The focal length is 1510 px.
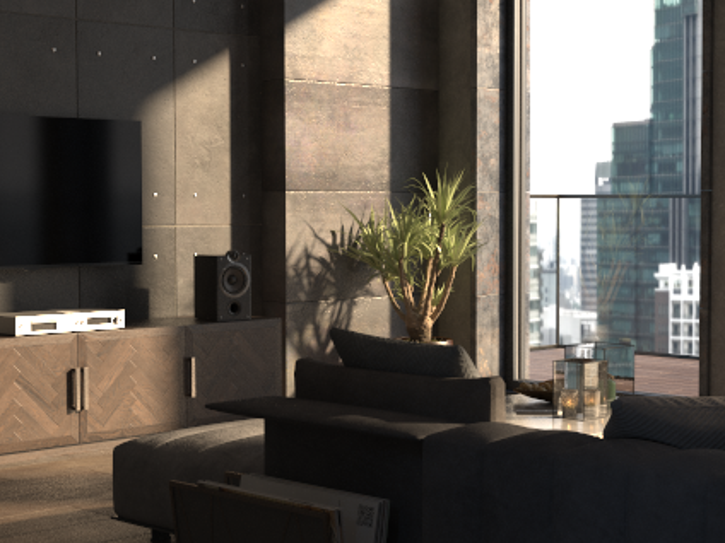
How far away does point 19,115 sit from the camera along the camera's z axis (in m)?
7.15

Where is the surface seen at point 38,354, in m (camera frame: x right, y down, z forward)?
(-1.43, 0.37, 6.75)

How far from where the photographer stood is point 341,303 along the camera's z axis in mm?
8450

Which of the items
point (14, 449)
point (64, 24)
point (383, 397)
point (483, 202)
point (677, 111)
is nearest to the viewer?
point (383, 397)

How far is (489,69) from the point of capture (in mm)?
8749

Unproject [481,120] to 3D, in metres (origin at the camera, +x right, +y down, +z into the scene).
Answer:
(0.69, -0.87, 8.71)

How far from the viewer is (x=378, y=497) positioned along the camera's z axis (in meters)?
4.13

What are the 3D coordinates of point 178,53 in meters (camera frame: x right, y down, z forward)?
(-0.95, -1.13, 7.87)

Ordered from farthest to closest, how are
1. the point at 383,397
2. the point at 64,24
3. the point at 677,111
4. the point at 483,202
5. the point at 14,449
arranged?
1. the point at 483,202
2. the point at 677,111
3. the point at 64,24
4. the point at 14,449
5. the point at 383,397

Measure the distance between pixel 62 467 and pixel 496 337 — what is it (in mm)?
3125

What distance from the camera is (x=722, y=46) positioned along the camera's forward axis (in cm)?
751

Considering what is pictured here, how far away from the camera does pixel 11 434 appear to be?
6.67 meters

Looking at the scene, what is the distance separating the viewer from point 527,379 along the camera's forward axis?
29.1ft

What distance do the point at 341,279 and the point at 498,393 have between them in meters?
4.58

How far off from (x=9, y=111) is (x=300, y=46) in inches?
67.3

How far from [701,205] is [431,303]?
162cm

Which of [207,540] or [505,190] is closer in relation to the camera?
[207,540]

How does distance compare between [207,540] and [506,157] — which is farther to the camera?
[506,157]

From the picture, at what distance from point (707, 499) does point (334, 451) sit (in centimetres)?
140

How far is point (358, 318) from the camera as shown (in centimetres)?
854

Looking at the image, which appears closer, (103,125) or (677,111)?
(103,125)

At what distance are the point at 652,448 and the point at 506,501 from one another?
363 mm

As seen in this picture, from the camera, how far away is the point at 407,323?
831 cm
